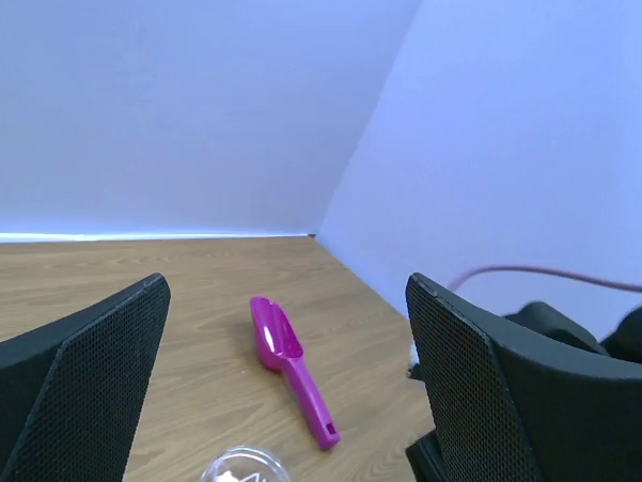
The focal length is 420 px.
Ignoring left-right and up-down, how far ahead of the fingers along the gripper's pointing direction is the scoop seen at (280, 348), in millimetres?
160
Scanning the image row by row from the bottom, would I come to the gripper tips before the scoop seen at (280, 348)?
no
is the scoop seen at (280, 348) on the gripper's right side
no
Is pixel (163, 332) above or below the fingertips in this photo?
below
